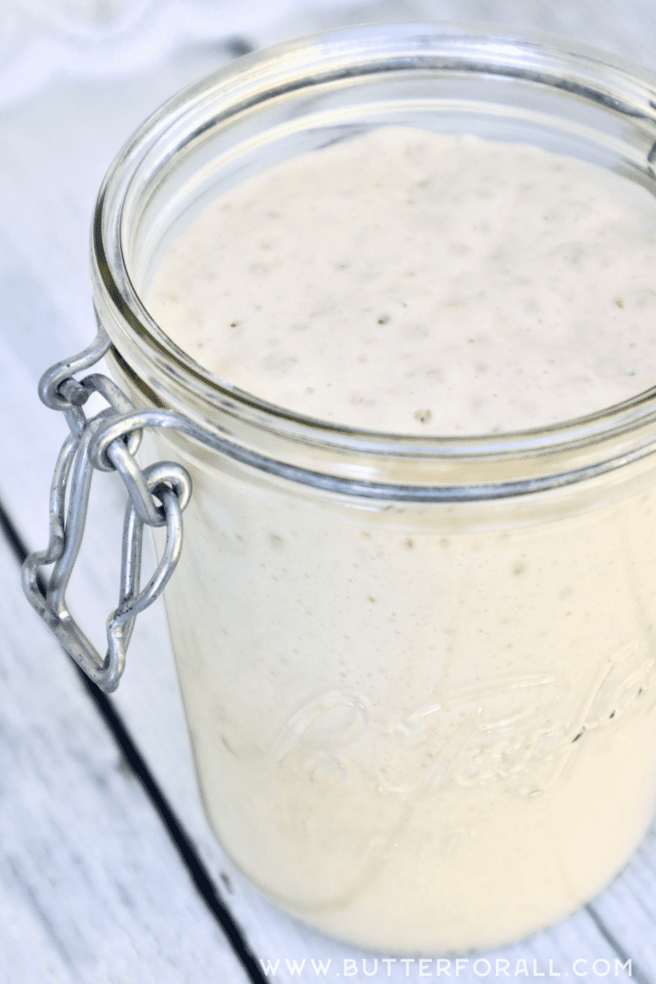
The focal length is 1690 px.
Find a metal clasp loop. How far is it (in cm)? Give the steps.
Position in the image: (141, 511)
Edges: (102, 688), (105, 334)
Span in the image = √((105 − 102)² + (688 − 334)²) = 354 px
Physical span ≈ 6.0 cm
Distance = focal length × physical span ÷ span in the image = 1690 × 6.0 ÷ 354 = 28.6 cm
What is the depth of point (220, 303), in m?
0.310
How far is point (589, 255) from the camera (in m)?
0.316
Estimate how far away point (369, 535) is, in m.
0.278
